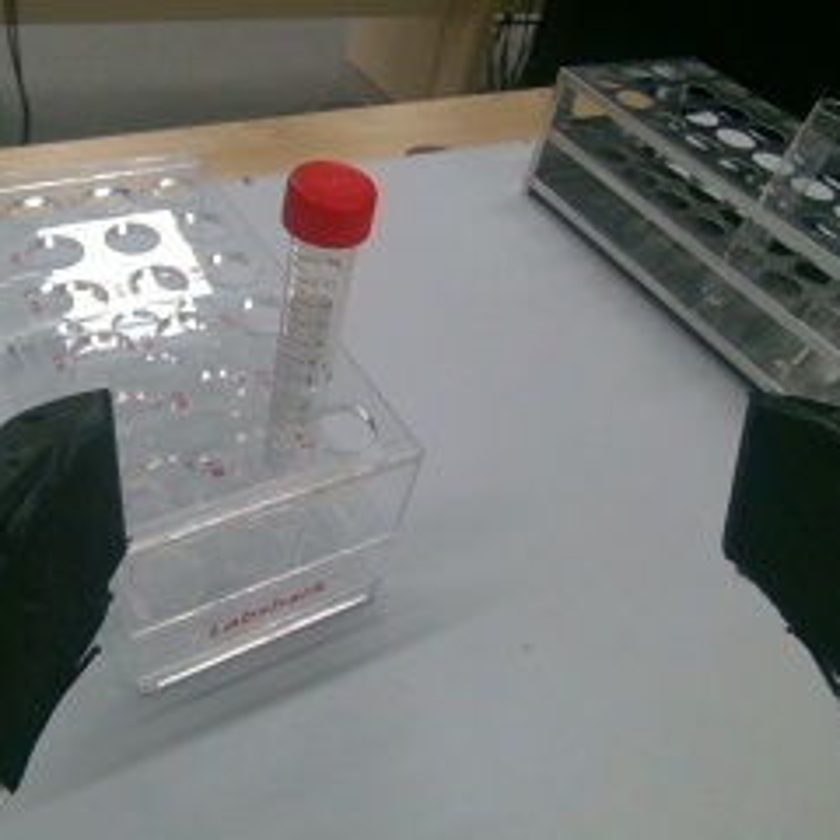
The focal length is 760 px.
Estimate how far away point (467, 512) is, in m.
0.275
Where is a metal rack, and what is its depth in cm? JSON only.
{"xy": [652, 215], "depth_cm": 36.8}
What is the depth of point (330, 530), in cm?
20.3
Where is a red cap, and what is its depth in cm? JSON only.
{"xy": [327, 190], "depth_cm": 17.0}
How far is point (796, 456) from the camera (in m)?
0.087
